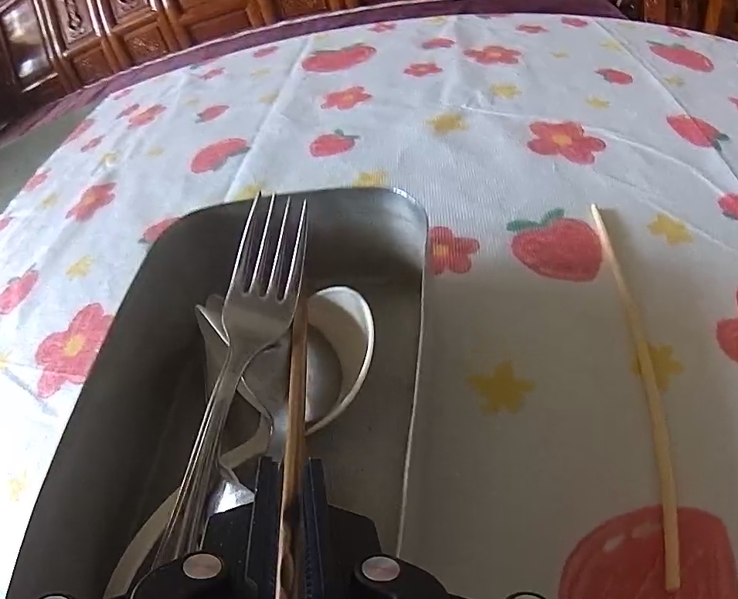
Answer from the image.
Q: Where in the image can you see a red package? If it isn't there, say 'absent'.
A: absent
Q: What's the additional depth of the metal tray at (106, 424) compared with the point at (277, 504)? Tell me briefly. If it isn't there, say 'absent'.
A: The range offset of the metal tray at (106, 424) beyond the point at (277, 504) is 6.5cm.
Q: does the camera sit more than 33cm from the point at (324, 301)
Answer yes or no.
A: No.
